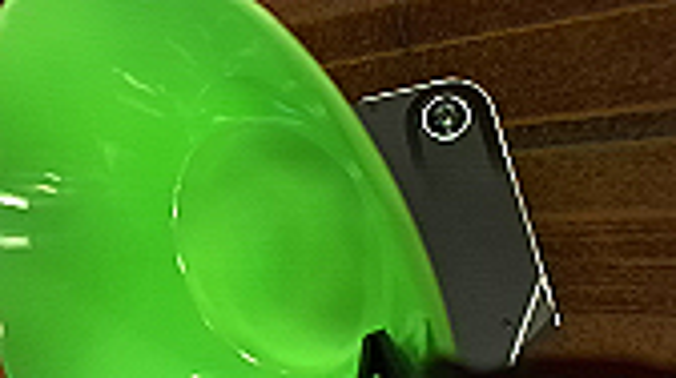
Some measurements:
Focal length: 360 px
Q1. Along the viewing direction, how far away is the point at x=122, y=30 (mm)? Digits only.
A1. 131

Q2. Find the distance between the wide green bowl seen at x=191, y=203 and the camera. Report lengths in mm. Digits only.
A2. 171

